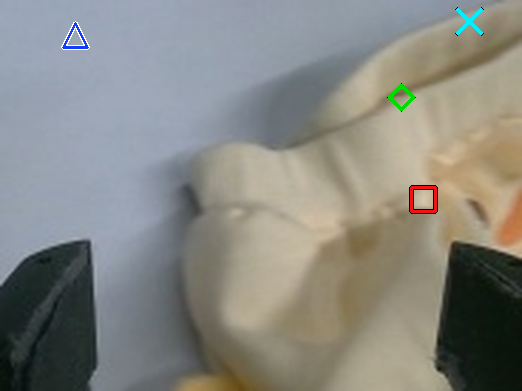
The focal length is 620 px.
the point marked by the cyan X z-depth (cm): 23.0
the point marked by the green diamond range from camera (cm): 21.9
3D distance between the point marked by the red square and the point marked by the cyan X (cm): 7.1
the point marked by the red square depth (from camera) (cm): 20.7
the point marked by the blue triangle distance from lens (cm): 21.9
